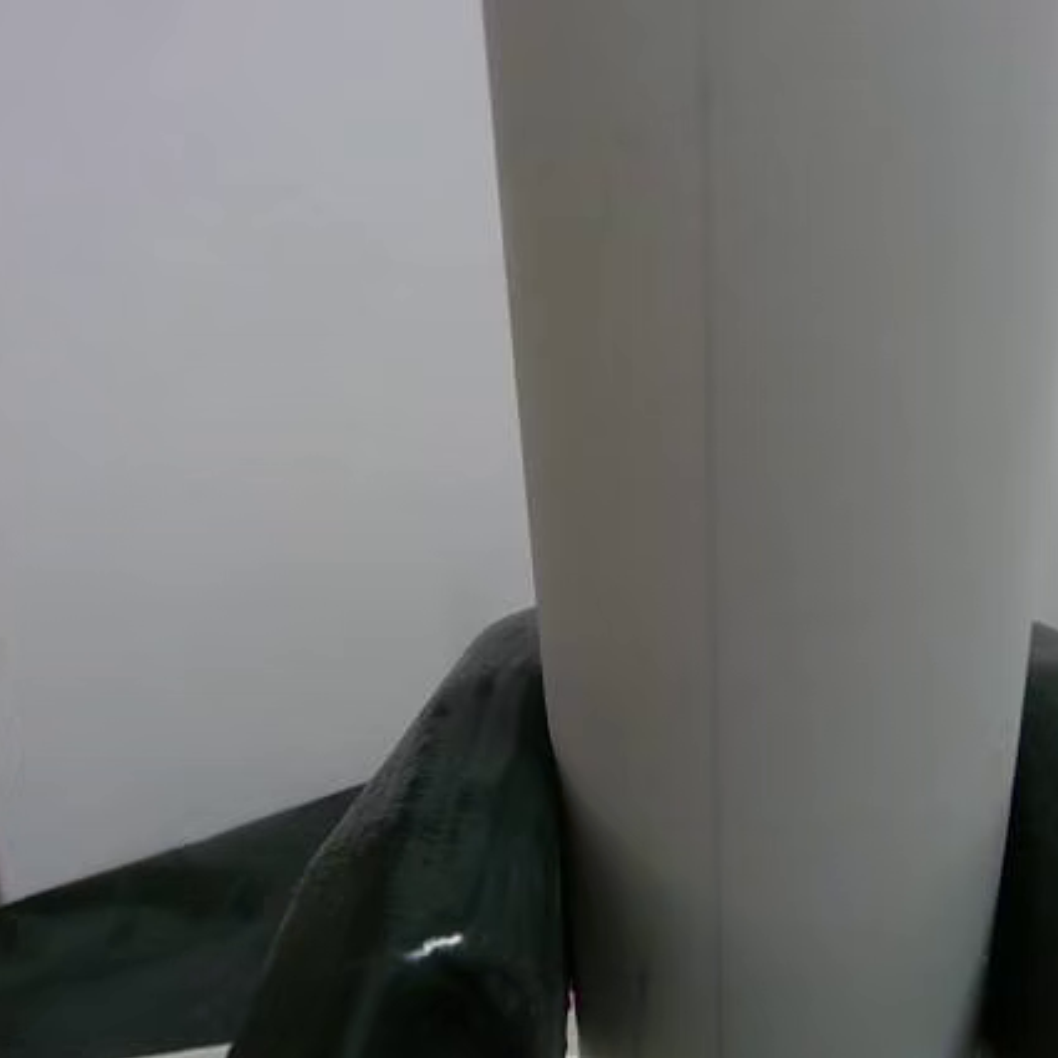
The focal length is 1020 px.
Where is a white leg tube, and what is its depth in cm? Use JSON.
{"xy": [787, 212], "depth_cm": 5.3}
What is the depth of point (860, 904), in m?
0.063
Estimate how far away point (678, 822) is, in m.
0.063
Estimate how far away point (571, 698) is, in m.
0.067
